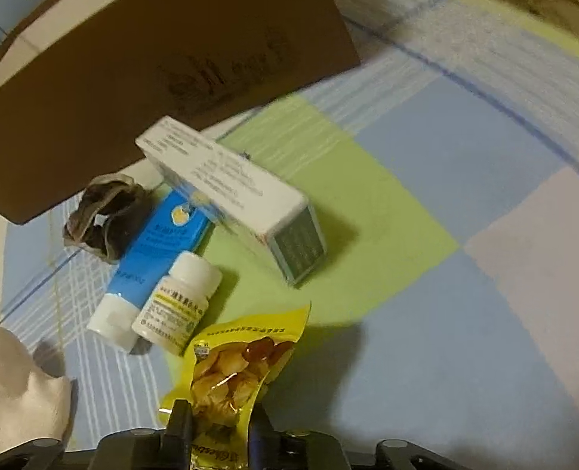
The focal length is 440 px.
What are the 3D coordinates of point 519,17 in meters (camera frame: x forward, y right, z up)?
(0.255, 0.164, 0.156)

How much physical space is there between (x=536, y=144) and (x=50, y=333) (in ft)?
1.066

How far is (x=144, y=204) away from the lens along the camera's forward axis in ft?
0.973

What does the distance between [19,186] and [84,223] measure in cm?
14.5

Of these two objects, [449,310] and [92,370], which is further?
[92,370]

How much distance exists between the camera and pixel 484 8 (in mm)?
275

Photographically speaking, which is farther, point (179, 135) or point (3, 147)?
point (3, 147)

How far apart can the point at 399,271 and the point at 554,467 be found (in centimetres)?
10.7

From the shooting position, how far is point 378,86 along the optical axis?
0.885 feet

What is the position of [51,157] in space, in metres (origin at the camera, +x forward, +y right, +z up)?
(0.319, -0.187, 0.068)

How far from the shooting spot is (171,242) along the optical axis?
0.254 metres

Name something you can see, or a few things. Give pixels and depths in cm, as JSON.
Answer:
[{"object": "blue tube", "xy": [148, 258], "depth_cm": 24.7}, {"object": "white bottle", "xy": [178, 306], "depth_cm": 20.6}, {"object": "checked tablecloth", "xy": [458, 359], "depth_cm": 16.1}]

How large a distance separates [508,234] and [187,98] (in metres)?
0.221

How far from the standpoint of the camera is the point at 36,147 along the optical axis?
308 mm

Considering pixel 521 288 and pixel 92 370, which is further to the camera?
pixel 92 370

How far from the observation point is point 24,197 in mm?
351

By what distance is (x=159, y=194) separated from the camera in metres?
0.306

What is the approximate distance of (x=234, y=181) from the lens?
0.207 meters
